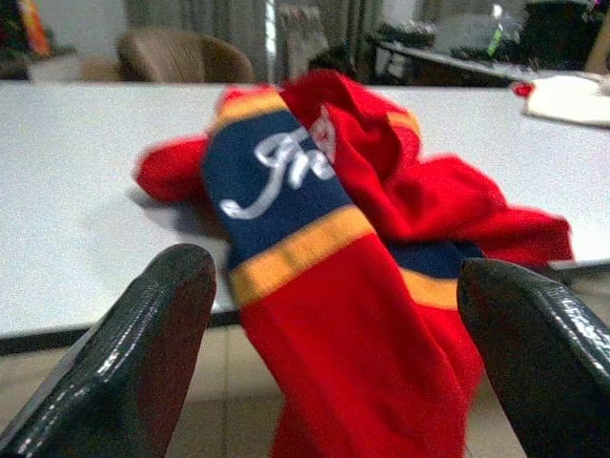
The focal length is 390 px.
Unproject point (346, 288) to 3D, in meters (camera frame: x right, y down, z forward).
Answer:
(0.022, 0.034, 0.218)

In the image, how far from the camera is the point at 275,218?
235 mm

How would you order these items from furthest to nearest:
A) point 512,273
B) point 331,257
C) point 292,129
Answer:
1. point 292,129
2. point 331,257
3. point 512,273

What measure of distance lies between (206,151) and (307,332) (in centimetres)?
14.9

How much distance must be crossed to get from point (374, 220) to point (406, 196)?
0.111ft

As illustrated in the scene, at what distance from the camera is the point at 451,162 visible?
0.323 m

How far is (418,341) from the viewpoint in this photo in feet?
0.710

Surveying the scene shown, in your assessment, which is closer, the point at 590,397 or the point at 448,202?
the point at 590,397

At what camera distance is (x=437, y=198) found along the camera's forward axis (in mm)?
264

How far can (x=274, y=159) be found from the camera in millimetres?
264

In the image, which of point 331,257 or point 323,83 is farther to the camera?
point 323,83

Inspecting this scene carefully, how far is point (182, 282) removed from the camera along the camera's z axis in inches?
3.03

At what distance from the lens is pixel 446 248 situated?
264 millimetres

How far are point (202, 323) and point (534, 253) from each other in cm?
27.2

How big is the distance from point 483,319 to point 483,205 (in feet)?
0.626

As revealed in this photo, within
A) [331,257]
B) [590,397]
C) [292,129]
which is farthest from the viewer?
[292,129]

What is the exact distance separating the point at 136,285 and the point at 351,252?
6.21 inches

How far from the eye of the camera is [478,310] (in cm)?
9.0

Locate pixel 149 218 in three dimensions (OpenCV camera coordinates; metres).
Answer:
(-0.140, -0.008, 0.338)

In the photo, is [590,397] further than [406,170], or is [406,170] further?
[406,170]

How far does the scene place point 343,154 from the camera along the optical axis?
0.874ft

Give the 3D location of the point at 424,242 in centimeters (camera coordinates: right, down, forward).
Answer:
(7.9, 1.0, 26.0)

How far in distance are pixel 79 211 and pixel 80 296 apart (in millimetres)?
124
